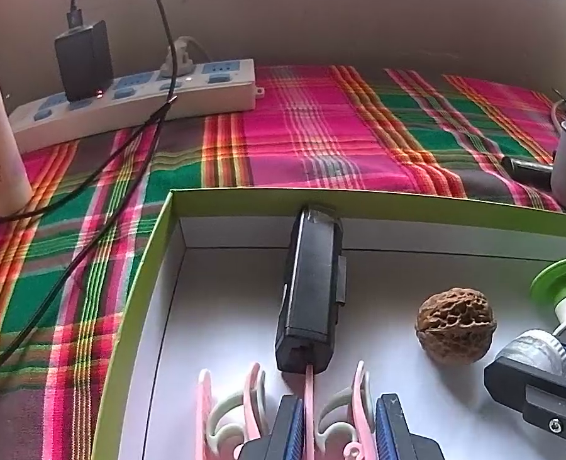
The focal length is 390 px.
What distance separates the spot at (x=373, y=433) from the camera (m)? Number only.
0.105
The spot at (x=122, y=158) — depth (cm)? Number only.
26.5
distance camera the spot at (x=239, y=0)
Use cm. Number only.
39.7
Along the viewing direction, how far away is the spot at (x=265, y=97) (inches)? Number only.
13.2
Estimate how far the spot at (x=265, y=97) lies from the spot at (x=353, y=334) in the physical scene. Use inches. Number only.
9.9
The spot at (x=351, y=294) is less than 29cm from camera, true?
yes
